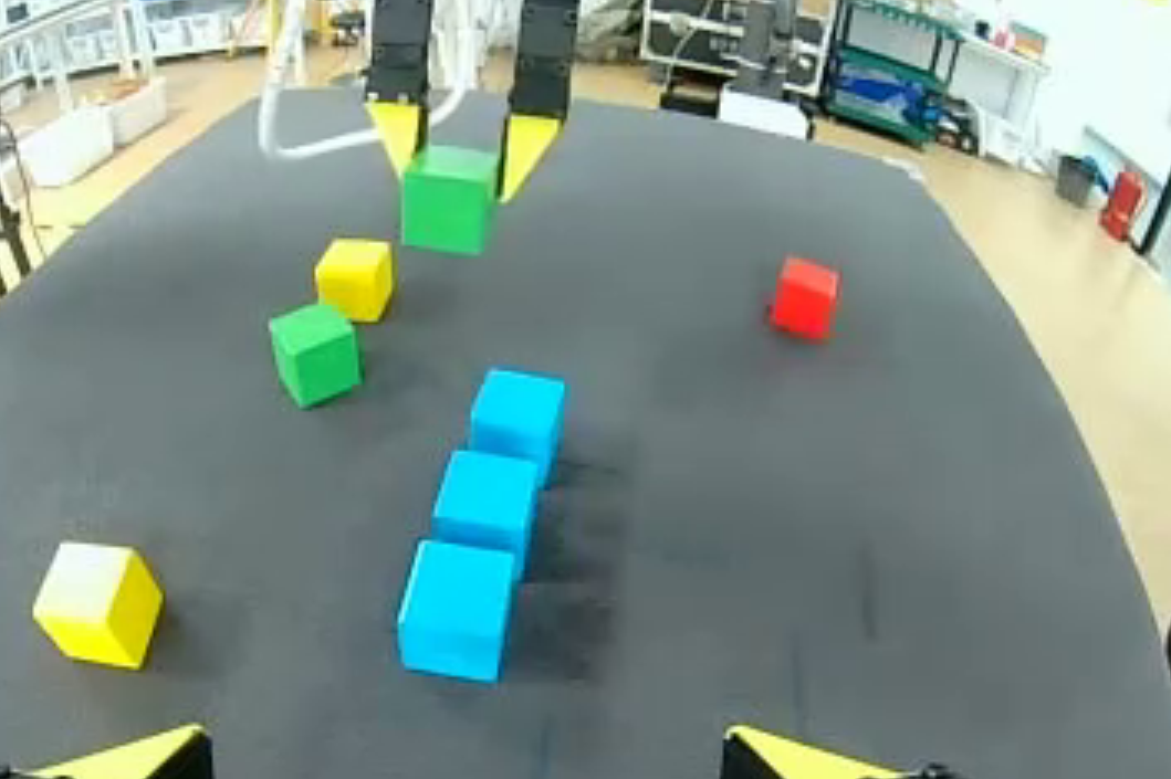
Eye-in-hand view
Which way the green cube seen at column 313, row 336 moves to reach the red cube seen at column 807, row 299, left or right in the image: right.
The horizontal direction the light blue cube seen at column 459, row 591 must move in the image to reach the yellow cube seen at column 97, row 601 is left.
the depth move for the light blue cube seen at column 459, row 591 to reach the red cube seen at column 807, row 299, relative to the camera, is farther
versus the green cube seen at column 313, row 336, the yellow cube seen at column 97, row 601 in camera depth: closer
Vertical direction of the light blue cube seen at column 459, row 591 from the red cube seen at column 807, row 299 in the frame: down
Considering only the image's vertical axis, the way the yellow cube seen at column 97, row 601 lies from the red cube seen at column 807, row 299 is down.
